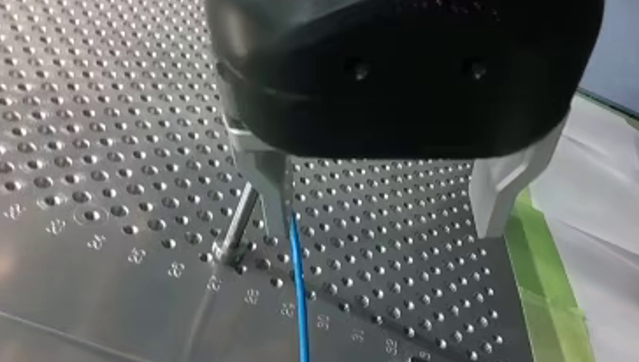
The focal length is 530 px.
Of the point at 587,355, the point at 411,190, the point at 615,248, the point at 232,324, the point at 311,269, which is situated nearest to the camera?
the point at 232,324

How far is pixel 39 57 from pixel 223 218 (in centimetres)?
17.4

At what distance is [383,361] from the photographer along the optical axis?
0.895ft

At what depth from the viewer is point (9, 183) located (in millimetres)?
275

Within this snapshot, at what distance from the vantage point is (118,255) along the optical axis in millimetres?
264

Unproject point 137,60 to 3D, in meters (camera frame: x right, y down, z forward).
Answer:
(-0.134, -0.089, 0.406)

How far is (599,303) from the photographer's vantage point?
0.391 meters

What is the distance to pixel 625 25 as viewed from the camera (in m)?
1.062

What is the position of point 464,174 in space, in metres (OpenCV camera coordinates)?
(0.128, -0.005, 0.465)

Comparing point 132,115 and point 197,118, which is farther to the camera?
point 197,118

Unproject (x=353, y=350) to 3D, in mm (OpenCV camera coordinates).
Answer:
(18, 87, 271)

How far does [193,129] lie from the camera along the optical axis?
0.368 m

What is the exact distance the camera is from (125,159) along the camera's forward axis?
12.55 inches

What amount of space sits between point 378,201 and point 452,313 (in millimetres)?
97

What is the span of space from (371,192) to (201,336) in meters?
0.182

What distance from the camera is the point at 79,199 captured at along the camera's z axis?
0.285m

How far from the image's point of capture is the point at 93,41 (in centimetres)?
40.4

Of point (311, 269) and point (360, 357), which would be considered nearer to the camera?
point (360, 357)

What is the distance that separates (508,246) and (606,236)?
0.150 m

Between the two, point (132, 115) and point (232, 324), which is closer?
point (232, 324)

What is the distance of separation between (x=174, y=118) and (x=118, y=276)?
14.3 cm

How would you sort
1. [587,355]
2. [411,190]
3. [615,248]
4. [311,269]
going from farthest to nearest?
[615,248]
[411,190]
[587,355]
[311,269]

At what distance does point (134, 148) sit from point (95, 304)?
0.385 feet
